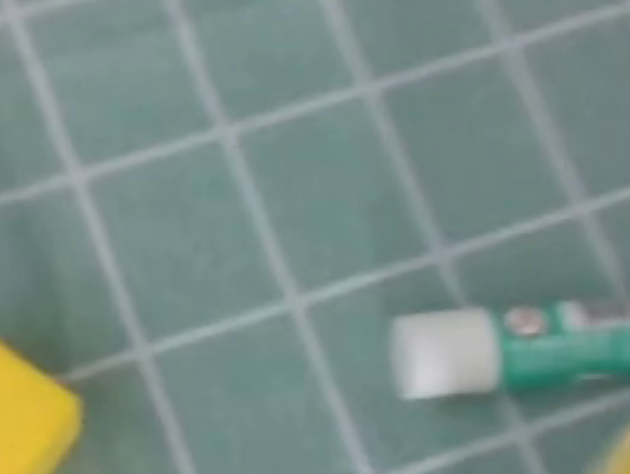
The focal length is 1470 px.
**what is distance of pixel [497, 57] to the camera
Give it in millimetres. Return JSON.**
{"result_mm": 388}

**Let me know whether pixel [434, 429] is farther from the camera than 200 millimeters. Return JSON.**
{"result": true}

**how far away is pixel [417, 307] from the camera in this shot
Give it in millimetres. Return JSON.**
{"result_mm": 361}

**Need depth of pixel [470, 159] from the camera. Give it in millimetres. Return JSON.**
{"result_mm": 378}

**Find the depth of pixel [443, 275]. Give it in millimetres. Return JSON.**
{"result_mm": 366}

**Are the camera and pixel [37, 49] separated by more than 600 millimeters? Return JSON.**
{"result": false}

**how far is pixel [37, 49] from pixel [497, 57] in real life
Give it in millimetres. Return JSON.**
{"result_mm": 118}

